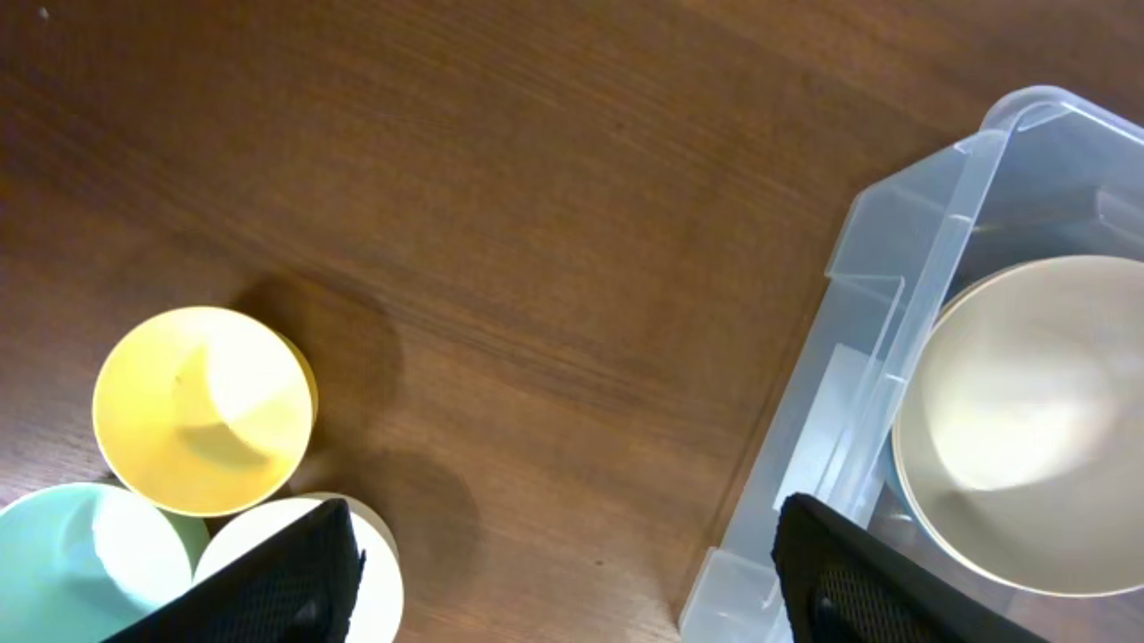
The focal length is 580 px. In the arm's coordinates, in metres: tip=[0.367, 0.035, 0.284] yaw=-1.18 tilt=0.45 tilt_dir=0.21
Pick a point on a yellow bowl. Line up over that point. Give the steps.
Yellow bowl: pixel (204, 404)
Going straight down, the gripper lands at: (533, 365)
Offset right in the image ≈ -0.212 m
Offset up in the image ≈ -0.026 m
Image right, in the arm's axes = (cos(yaw), sin(yaw)) = (cos(-1.18), sin(-1.18)) = (0.381, -0.925)
Image up, in the arm's axes = (-sin(yaw), cos(yaw)) = (0.925, 0.381)
Move = offset right · image right + offset up · image up = -0.212 · (0.381, -0.925) + (-0.026) · (0.925, 0.381) = (-0.105, 0.186) m
New position = tip + move = (0.367, 0.035) + (-0.105, 0.186) = (0.262, 0.221) m
Length of the move = √((-0.105)² + 0.186²) = 0.214 m
Lined up before moving (within 0.02 m)? 0.214 ≥ 0.02, so no
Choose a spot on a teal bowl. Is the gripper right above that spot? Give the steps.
Teal bowl: pixel (100, 554)
Going straight down, the gripper lands at: (533, 365)
Offset right in the image ≈ -0.277 m
Offset up in the image ≈ -0.125 m
Image right, in the arm's axes = (cos(yaw), sin(yaw)) = (cos(-1.18), sin(-1.18)) = (0.381, -0.925)
Image up, in the arm's axes = (-sin(yaw), cos(yaw)) = (0.925, 0.381)
Move = offset right · image right + offset up · image up = -0.277 · (0.381, -0.925) + (-0.125) · (0.925, 0.381) = (-0.221, 0.209) m
New position = tip + move = (0.367, 0.035) + (-0.221, 0.209) = (0.146, 0.244) m
Length of the move = √((-0.221)² + 0.209²) = 0.304 m
Lined up (within 0.02 m)? 0.304 ≥ 0.02, so no
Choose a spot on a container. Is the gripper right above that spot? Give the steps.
Container: pixel (1026, 195)
Going straight down, the gripper lands at: (533, 365)
Offset right in the image ≈ 0.305 m
Offset up in the image ≈ 0.113 m
Image right, in the arm's axes = (cos(yaw), sin(yaw)) = (cos(-1.18), sin(-1.18)) = (0.381, -0.925)
Image up, in the arm's axes = (-sin(yaw), cos(yaw)) = (0.925, 0.381)
Move = offset right · image right + offset up · image up = 0.305 · (0.381, -0.925) + 0.113 · (0.925, 0.381) = (0.221, -0.239) m
New position = tip + move = (0.367, 0.035) + (0.221, -0.239) = (0.588, -0.204) m
Length of the move = √(0.221² + (-0.239)²) = 0.326 m
Lined up (within 0.02 m)? 0.326 ≥ 0.02, so no
